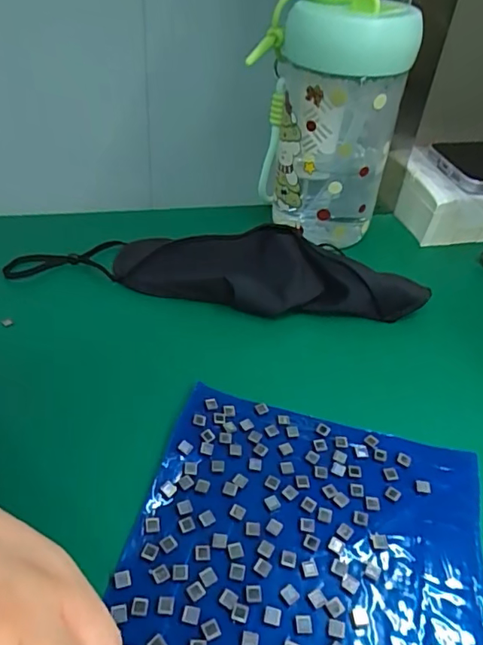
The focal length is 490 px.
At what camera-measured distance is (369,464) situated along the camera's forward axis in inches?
9.97

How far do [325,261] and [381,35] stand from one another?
139 mm

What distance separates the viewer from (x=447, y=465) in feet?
0.840

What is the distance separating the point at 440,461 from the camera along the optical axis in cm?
25.7

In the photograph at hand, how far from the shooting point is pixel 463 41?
385 millimetres

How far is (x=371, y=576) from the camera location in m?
0.210

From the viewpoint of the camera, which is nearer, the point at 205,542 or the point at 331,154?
the point at 205,542

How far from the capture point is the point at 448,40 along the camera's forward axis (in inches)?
14.77

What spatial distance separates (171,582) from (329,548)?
7.0 centimetres

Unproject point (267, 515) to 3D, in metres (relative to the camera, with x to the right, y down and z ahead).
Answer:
(0.012, 0.089, 0.227)

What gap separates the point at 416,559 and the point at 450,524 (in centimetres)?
2.7

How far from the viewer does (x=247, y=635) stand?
0.189m

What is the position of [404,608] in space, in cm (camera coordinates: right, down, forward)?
(6.6, 11.7, 20.2)

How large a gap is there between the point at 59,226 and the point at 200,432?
0.826ft

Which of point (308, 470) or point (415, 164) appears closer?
point (308, 470)

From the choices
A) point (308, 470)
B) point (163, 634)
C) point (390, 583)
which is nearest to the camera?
point (163, 634)

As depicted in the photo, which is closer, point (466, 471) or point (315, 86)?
point (466, 471)

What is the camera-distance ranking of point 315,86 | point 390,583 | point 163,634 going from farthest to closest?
point 315,86, point 390,583, point 163,634

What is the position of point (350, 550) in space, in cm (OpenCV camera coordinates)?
(4.8, 10.0, 21.7)

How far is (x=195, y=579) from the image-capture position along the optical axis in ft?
0.667

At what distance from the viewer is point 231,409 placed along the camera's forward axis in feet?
0.887

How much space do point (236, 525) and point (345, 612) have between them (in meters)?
0.056

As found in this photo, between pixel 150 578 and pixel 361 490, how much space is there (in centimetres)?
10.6
